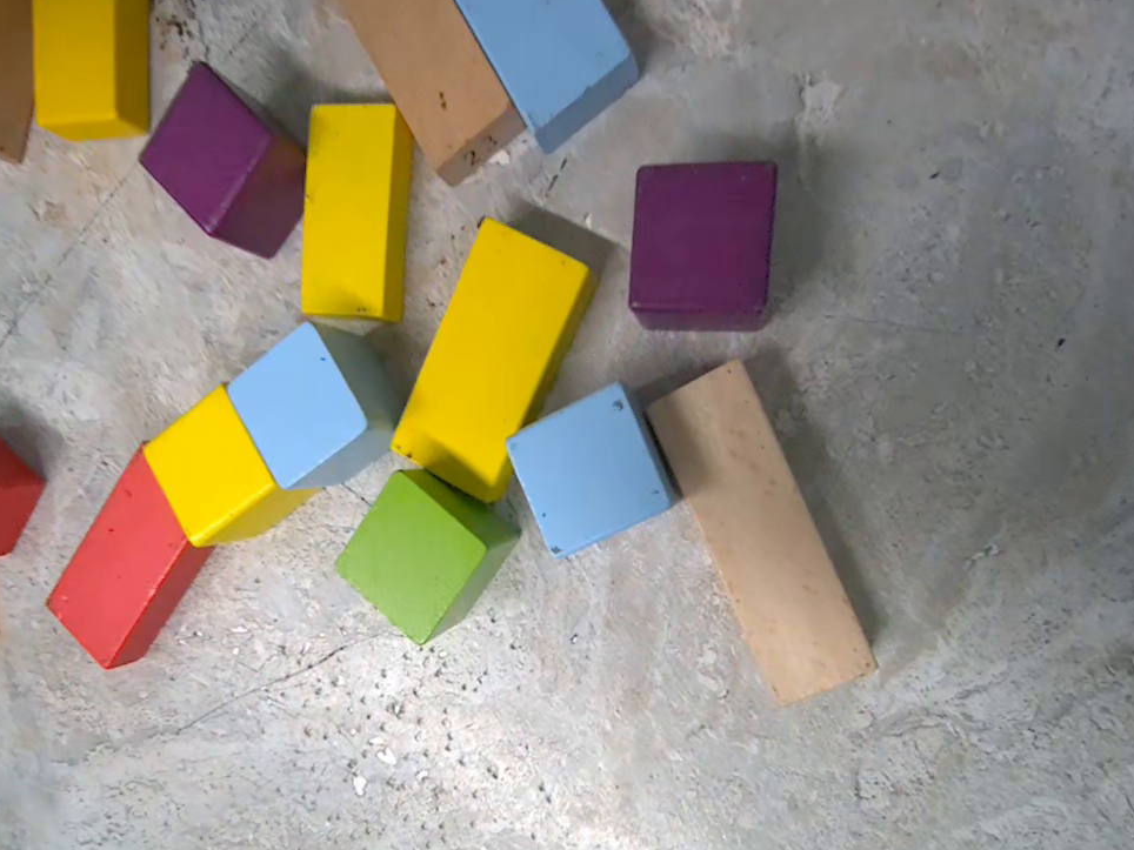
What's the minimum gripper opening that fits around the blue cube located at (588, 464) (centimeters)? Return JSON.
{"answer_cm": 3.0}
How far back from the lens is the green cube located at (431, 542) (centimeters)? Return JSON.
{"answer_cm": 19.2}
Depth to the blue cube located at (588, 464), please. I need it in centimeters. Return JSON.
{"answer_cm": 18.1}
